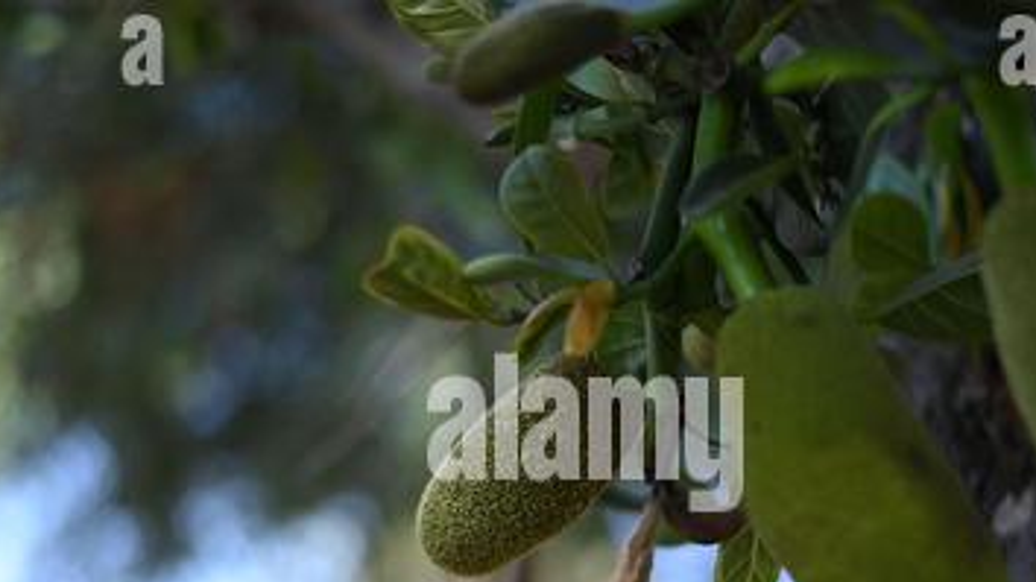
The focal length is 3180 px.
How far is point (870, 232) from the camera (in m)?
1.428
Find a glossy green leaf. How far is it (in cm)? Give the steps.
Location: (908, 276)
Opposite edges: (850, 229), (987, 340)
Size in pixels = √((987 - 850)² + (340 - 229)²) = 176 px
True size ≈ 7.7 cm
Depth = focal length · true size / size in pixels = 3180 · 7.7 / 176 = 139.1 cm
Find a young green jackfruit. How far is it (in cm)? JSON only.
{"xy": [861, 492], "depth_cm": 115.6}
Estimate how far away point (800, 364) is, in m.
1.206
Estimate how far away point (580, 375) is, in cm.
140.4
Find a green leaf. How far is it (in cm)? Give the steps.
Location: (835, 71)
Opposite edges: (765, 77), (908, 62)
Size in pixels = √((908 - 765)² + (77 - 62)²) = 144 px
True size ≈ 5.4 cm
Depth = focal length · true size / size in pixels = 3180 · 5.4 / 144 = 119.2 cm
